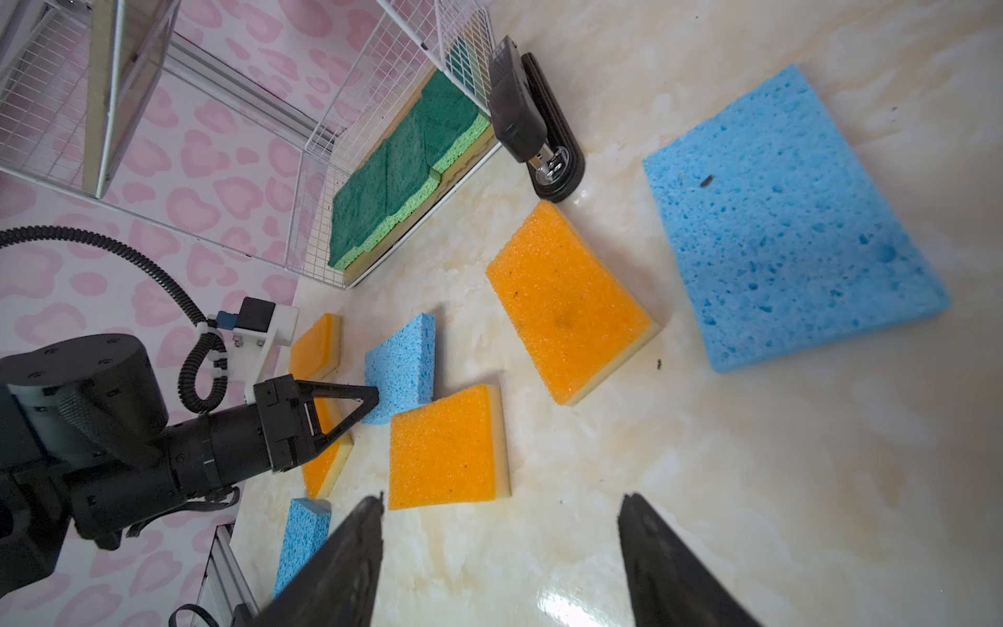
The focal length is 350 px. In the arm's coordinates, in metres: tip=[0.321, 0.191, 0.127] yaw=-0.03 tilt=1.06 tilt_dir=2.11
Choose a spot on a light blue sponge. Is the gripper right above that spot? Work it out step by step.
Light blue sponge: pixel (308, 523)
Going straight down, the gripper lands at: (657, 488)
Gap right in the picture ≈ -0.369 m
Gap up in the picture ≈ -0.049 m
Picture right, in the arm's axes = (cos(yaw), sin(yaw)) = (cos(-0.03), sin(-0.03)) = (1.000, -0.030)
Picture up, in the arm's axes = (-sin(yaw), cos(yaw)) = (0.030, 1.000)
Move = gap right * picture right + gap up * picture up = -0.369 * (1.000, -0.030) + (-0.049) * (0.030, 1.000) = (-0.370, -0.038) m
Target = tip + move = (0.321, 0.191) + (-0.370, -0.038) = (-0.049, 0.153) m
Length of the move = sqrt((-0.370)^2 + (-0.038)^2) = 0.372 m
Lined up (within 0.02 m)? 0.372 >= 0.02, so no
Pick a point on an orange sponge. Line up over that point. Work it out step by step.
Orange sponge: pixel (583, 325)
Going straight down, the gripper lands at: (657, 488)
Gap right in the picture ≈ -0.021 m
Gap up in the picture ≈ 0.079 m
Picture right, in the arm's axes = (cos(yaw), sin(yaw)) = (cos(-0.03), sin(-0.03)) = (1.000, -0.030)
Picture up, in the arm's axes = (-sin(yaw), cos(yaw)) = (0.030, 1.000)
Move = gap right * picture right + gap up * picture up = -0.021 * (1.000, -0.030) + 0.079 * (0.030, 1.000) = (-0.019, 0.080) m
Target = tip + move = (0.321, 0.191) + (-0.019, 0.080) = (0.302, 0.271) m
Length of the move = sqrt((-0.019)^2 + 0.080^2) = 0.082 m
Lined up before the move (within 0.02 m)? 0.082 >= 0.02, so no
